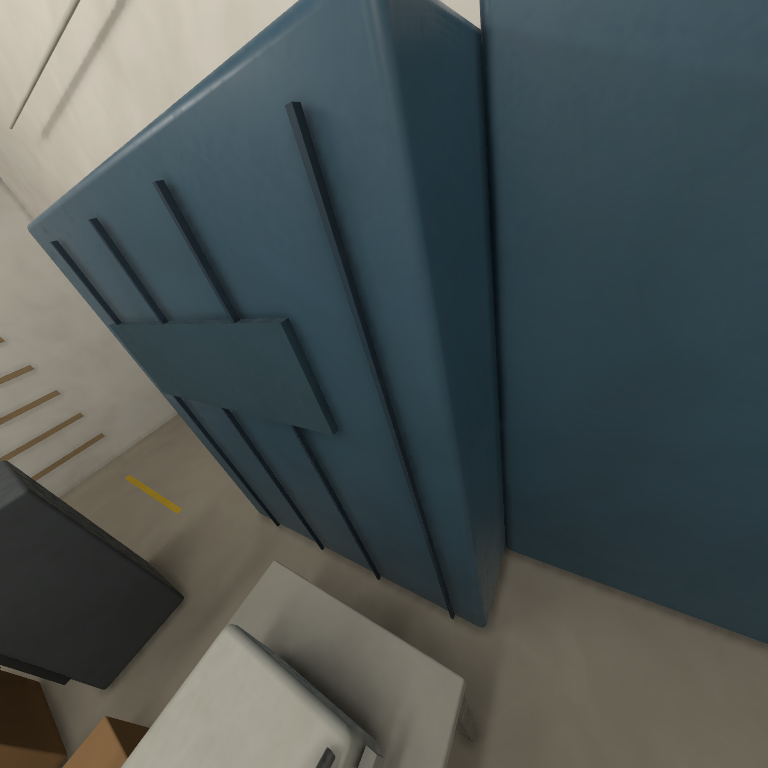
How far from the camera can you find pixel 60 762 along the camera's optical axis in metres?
1.473

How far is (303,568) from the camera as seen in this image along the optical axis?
6.495 ft

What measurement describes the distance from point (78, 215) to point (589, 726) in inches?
103.97

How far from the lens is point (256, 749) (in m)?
0.685

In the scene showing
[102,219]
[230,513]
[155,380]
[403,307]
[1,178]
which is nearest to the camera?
[403,307]

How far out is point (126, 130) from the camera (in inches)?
66.07

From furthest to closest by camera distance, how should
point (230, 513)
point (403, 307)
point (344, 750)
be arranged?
1. point (230, 513)
2. point (344, 750)
3. point (403, 307)

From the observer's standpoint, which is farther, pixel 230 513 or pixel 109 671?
pixel 230 513

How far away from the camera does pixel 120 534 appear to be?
263.0 cm

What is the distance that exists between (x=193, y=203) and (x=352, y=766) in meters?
1.347

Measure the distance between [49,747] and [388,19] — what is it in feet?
9.732

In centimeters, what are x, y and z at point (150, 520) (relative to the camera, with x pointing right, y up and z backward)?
(-208.5, -121.9, -267.8)

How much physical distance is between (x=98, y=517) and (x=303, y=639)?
9.981 ft

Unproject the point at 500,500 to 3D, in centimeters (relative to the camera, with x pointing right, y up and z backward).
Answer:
(57.1, -57.1, -146.9)

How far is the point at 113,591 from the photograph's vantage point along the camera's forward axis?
65.65 inches

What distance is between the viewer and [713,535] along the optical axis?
41.20 inches

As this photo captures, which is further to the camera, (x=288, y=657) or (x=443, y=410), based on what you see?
(x=288, y=657)

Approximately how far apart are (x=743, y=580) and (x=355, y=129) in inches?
73.32

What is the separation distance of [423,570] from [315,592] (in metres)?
0.495

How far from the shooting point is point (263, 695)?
0.760 metres

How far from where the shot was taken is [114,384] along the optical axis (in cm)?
360.6

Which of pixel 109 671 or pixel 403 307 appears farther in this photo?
pixel 109 671

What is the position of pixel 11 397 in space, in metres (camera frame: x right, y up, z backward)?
(-3.665, -0.133, -2.950)
